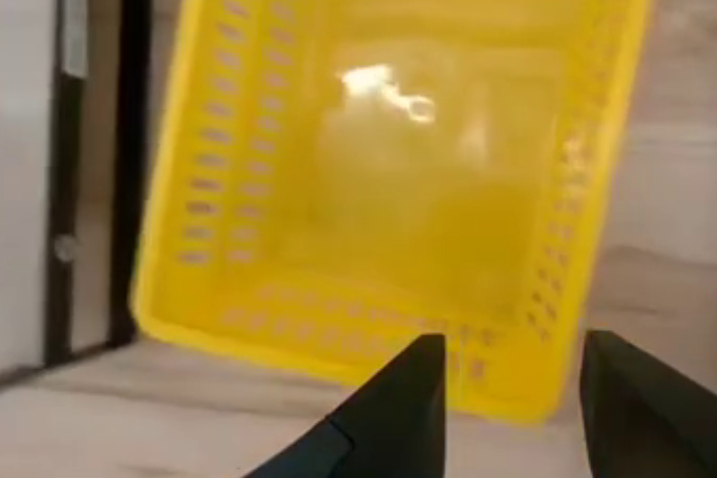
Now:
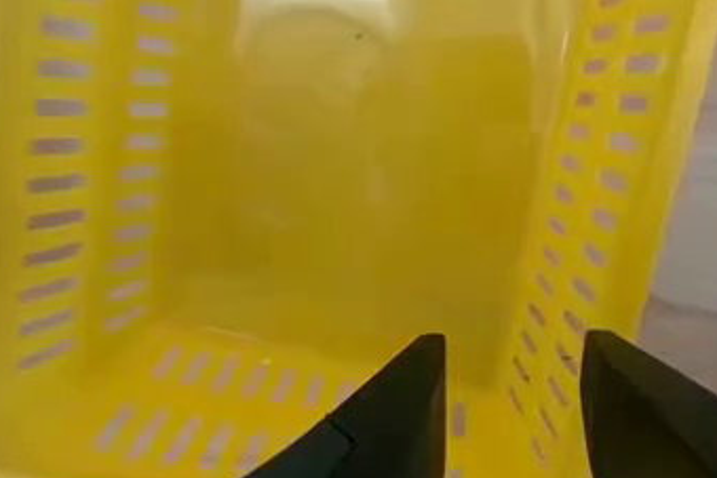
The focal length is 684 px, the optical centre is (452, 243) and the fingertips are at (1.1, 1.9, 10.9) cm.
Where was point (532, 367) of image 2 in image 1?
[539, 308]
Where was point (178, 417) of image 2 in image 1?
[280, 317]
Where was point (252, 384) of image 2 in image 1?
[330, 309]
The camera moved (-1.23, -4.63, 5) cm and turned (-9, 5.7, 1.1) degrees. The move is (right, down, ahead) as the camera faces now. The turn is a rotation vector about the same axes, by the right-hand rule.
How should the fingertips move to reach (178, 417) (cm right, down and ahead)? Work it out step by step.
Same point in image 1: (280, 317)
Lens distortion: small
With the camera's turn undone = (280, 317) rotated by (9, -5.7, -1.1) degrees = (207, 214)
Disparity in y = 214 - 417 = -203 px
Pixels from centre = 214 - 243 = -29 px
Depth = (focal length * move down - pixels from centre * move ahead) / disparity = (684 * (-4.63) - (-29) * 5) / (-203) = (-3166.92 - (-145)) / (-203) = -3021.92 / (-203) = 14.9 cm
Right of the camera = (x - centre x) * depth / focal length = (178 - 452) * 14.9 / 684 = -6.0 cm
Down from the camera = (y - centre y) * depth / focal length = (417 - 243) * 14.9 / 684 = 3.8 cm
From the fingertips = (right, down, depth) - fingertips = (-6.0, 3.8, 14.9) - (1.1, 1.9, 10.9) = (-7.1, 1.9, 4.0) cm
Would closing now pinch that exact spot? no
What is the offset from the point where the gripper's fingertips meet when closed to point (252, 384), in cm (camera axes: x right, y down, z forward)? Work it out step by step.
Same point in image 1: (330, 309)
Lens distortion: small
With the camera's turn undone = (330, 309) rotated by (9, -5.7, -1.1) degrees = (259, 205)
Disparity in y = 205 - 384 = -179 px
Pixels from centre = 205 - 243 = -38 px
Depth = (focal length * move down - pixels from centre * move ahead) / disparity = (684 * (-4.63) - (-38) * 5) / (-179) = (-3166.92 - (-190)) / (-179) = -2976.92 / (-179) = 16.6 cm
Right of the camera = (x - centre x) * depth / focal length = (252 - 452) * 16.6 / 684 = -4.9 cm
Down from the camera = (y - centre y) * depth / focal length = (384 - 243) * 16.6 / 684 = 3.4 cm
From the fingertips = (right, down, depth) - fingertips = (-4.9, 3.4, 16.6) - (1.1, 1.9, 10.9) = (-6.0, 1.5, 5.7) cm
Would closing now pinch that exact spot? no
